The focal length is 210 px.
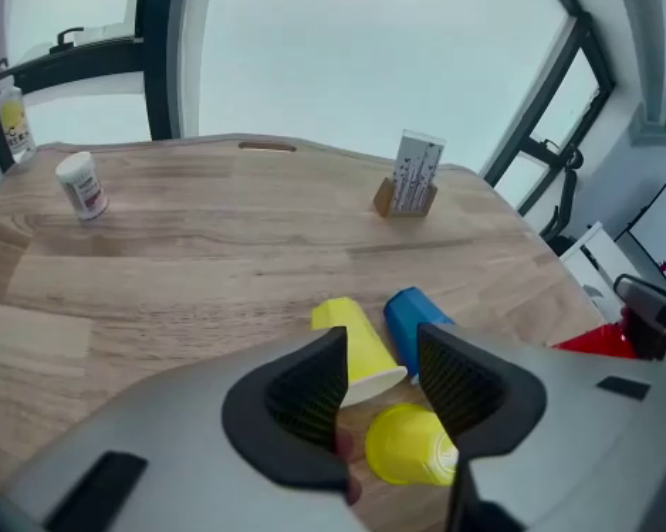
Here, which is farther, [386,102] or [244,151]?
[386,102]

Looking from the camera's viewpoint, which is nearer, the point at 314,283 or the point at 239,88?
the point at 314,283

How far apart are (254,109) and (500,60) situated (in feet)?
3.576

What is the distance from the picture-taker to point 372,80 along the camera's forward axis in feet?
1.899

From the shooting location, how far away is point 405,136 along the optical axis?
0.858 ft

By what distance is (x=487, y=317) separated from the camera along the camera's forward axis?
0.850ft

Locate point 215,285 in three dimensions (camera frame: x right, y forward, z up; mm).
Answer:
(-125, 225, -24)

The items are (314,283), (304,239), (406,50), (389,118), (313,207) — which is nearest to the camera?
(314,283)

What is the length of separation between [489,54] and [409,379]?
118.2 centimetres

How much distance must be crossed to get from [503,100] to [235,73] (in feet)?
4.040

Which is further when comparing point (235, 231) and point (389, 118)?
point (389, 118)

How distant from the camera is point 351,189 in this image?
373mm

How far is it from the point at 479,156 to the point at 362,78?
0.874 m

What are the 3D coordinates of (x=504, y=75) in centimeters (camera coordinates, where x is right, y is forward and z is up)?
(78.7, 54.9, 88.3)

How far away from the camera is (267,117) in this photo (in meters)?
0.647

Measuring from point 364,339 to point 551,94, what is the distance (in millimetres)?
1532

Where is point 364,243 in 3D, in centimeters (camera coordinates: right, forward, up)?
(4.4, 30.1, 3.2)

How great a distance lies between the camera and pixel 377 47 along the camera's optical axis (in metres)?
0.479

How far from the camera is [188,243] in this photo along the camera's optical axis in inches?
9.67

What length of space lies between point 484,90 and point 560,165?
4.274 ft

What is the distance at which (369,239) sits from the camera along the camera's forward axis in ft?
1.012

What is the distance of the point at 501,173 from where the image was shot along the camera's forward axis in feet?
3.272

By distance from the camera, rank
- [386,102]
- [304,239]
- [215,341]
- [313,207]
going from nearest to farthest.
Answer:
[215,341] < [304,239] < [313,207] < [386,102]
